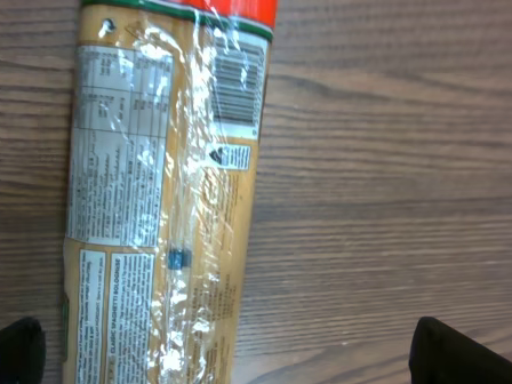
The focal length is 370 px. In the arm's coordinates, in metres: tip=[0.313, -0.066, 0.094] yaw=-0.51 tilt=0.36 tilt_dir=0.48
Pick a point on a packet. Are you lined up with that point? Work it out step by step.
Packet: pixel (158, 206)
Where the gripper would land: (186, 256)
Error right in the picture ≈ -0.013 m
Error up in the picture ≈ 0.023 m
Picture right, in the arm's axes = (cos(yaw), sin(yaw)) = (cos(-0.51), sin(-0.51)) = (0.873, -0.488)
Picture up, in the arm's axes = (-sin(yaw), cos(yaw)) = (0.488, 0.873)
Move = error right · picture right + error up · picture up = -0.013 · (0.873, -0.488) + 0.023 · (0.488, 0.873) = (0.000, 0.026) m
New position = tip + move = (0.313, -0.066) + (0.000, 0.026) = (0.313, -0.040) m
Distance to move = √(0.000² + 0.026²) = 0.026 m
Lined up (within 0.02 m)? 0.026 ≥ 0.02, so no
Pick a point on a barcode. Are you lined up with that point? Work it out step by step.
Barcode: pixel (238, 85)
Where the gripper would land: (186, 256)
Error right in the picture ≈ 0.022 m
Error up in the picture ≈ 0.075 m
Picture right, in the arm's axes = (cos(yaw), sin(yaw)) = (cos(-0.51), sin(-0.51)) = (0.873, -0.488)
Picture up, in the arm's axes = (-sin(yaw), cos(yaw)) = (0.488, 0.873)
Move = error right · picture right + error up · picture up = 0.022 · (0.873, -0.488) + 0.075 · (0.488, 0.873) = (0.056, 0.055) m
New position = tip + move = (0.313, -0.066) + (0.056, 0.055) = (0.369, -0.011) m
Distance to move = √(0.056² + 0.055²) = 0.078 m
Lined up (within 0.02 m)? 0.078 ≥ 0.02, so no
